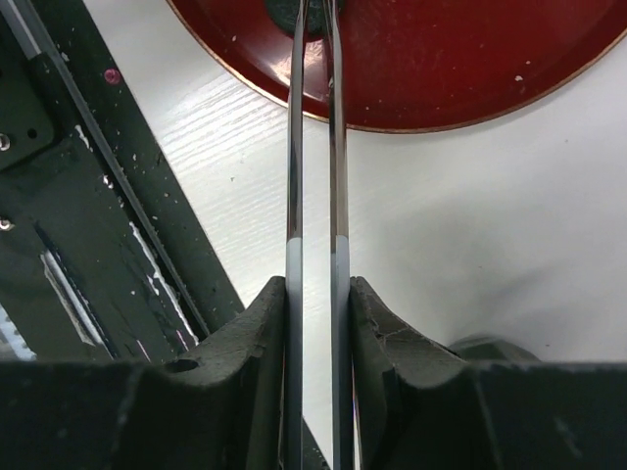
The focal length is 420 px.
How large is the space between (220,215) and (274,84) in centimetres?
8.9

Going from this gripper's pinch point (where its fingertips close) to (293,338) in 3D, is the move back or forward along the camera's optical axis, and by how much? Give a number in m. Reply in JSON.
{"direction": "back", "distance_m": 0.026}

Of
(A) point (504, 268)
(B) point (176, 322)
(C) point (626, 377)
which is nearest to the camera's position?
(C) point (626, 377)

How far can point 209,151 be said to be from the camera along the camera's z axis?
0.269 m

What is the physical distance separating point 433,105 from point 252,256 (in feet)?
0.480

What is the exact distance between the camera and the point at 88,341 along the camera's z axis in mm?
297

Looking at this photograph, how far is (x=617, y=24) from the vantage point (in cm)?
21.7

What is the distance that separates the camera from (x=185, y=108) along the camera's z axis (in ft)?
0.869

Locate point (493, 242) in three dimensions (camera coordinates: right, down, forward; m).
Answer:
(0.113, 0.005, 0.263)

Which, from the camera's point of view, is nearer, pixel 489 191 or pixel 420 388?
pixel 420 388

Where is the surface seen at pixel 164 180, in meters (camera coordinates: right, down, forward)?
(-0.099, -0.036, 0.283)

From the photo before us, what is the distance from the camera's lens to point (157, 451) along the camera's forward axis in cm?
3.7

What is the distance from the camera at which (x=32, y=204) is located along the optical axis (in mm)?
282

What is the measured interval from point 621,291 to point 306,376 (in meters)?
0.212

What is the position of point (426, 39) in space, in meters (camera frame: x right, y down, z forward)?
(0.065, -0.112, 0.241)

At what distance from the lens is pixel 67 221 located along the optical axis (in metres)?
0.283

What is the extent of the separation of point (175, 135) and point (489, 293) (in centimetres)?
22.4

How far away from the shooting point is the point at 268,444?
0.082 meters

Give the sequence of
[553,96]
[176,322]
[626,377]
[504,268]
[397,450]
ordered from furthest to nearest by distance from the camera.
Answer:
[176,322], [504,268], [553,96], [397,450], [626,377]

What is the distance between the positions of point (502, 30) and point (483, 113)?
50mm

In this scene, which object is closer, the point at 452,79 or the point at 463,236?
the point at 452,79

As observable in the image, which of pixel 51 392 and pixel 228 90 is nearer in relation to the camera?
pixel 51 392

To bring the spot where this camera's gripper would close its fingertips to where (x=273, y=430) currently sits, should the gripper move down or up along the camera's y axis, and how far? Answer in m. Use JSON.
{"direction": "down", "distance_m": 0.025}

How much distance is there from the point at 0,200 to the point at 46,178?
0.035m

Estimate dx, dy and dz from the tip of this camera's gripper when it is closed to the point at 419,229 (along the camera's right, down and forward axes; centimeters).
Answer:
(6.5, -2.1, 11.6)

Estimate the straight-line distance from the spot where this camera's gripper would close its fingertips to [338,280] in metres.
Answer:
0.020

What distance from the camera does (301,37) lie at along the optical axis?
0.186m
